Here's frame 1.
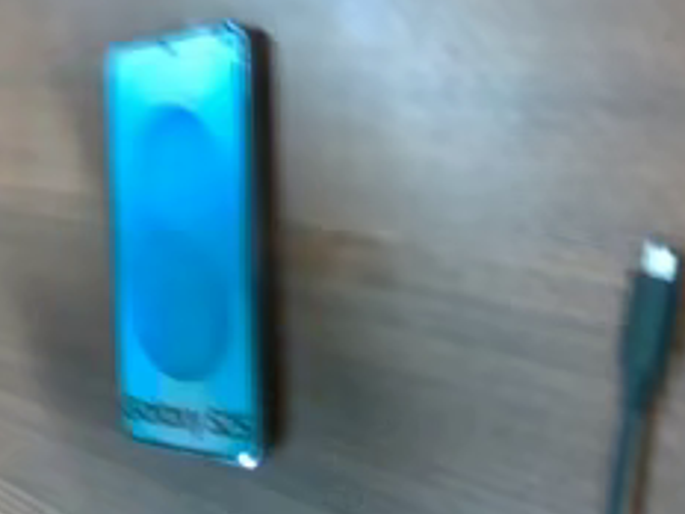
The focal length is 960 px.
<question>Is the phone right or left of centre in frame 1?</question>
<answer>Left.</answer>
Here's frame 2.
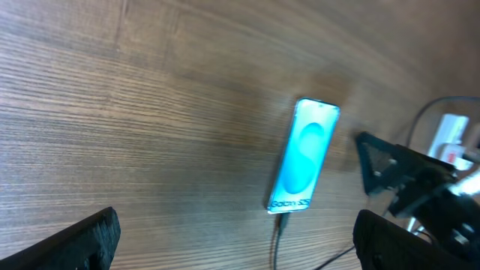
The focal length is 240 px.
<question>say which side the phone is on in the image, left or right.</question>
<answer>Right.</answer>
